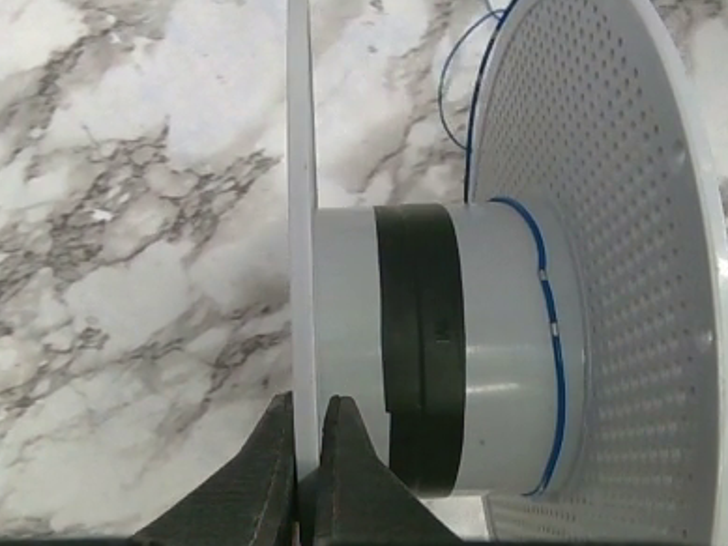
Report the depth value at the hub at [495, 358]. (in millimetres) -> 167
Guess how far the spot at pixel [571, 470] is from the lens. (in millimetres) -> 172
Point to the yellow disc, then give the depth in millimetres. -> can't see any yellow disc
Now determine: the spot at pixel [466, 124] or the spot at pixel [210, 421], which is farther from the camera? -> spot at pixel [466, 124]
